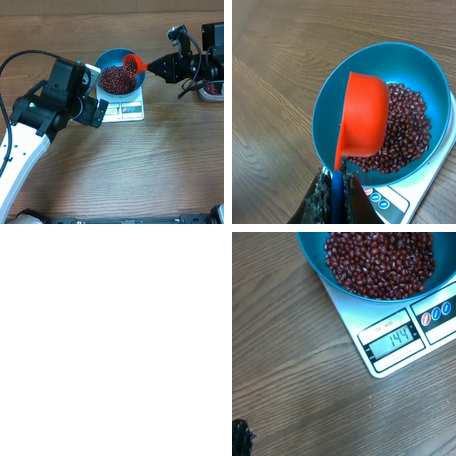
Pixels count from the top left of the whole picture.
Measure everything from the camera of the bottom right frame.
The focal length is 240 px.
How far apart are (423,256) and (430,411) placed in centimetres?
18.5

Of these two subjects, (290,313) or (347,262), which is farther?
(290,313)

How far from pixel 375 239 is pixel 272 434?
0.848 ft

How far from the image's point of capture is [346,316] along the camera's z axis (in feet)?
0.954

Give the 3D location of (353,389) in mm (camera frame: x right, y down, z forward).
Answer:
(13, 58, 301)

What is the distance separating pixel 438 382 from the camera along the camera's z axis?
0.292 m

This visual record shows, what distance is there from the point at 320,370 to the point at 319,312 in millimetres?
74

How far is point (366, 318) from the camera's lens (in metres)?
0.288

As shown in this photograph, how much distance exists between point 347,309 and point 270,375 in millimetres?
128

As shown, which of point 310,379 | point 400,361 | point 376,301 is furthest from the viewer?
point 310,379

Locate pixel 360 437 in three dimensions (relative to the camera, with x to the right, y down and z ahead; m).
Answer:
(0.021, 0.116, 0.293)

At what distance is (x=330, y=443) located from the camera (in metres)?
0.296

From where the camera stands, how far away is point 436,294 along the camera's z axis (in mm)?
284

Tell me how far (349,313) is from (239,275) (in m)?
0.159

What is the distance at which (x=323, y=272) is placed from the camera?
0.245 m

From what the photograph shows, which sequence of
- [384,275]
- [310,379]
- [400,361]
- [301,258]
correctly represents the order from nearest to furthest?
[384,275] → [400,361] → [310,379] → [301,258]

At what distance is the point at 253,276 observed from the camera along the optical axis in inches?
13.03

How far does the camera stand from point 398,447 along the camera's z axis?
288 millimetres

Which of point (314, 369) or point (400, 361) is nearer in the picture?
point (400, 361)

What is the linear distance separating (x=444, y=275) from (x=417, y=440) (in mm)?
197

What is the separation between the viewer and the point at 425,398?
0.956 ft

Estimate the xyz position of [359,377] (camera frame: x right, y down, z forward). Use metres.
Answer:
(0.020, 0.043, 0.302)

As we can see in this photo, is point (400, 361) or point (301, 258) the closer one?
point (400, 361)
